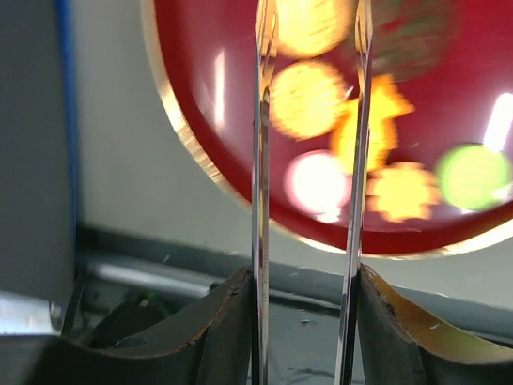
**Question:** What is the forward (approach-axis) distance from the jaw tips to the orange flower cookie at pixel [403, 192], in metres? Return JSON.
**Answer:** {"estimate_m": 0.096}

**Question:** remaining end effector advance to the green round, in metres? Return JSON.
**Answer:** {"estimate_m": 0.103}

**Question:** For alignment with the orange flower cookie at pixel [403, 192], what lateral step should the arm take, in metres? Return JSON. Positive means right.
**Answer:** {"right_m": 0.066}

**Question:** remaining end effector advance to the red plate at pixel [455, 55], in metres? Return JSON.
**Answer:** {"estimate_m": 0.145}

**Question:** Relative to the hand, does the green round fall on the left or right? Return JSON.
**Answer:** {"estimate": "right"}

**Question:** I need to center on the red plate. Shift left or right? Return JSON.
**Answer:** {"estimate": "right"}

